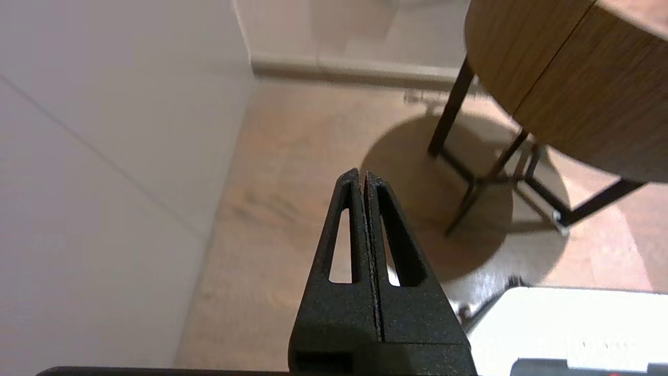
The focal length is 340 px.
(1) What is the Euclidean distance between the surface at (x=269, y=251) and the surface at (x=228, y=317)? [centimetres] Just the number.
Solution: 18.2
(2) quick q: the surface at (x=108, y=296) under 100 cm from the cam? Answer yes or no.
Solution: Yes
(3) i need the depth for the surface at (x=228, y=317)
[centimetres] Just the number.
Solution: 80.5
(4) What distance separates the surface at (x=269, y=251) from the camera? [centimetres] Just the number.
Solution: 87.5
(5) Estimate how far the surface at (x=180, y=94) lies from the surface at (x=108, y=296) in the physical scene. [centimetres] Just the number.
Solution: 41.4
(6) Please compute the straight-line distance between the surface at (x=407, y=45) and the surface at (x=211, y=161). [centimetres] Just the number.
Solution: 63.3
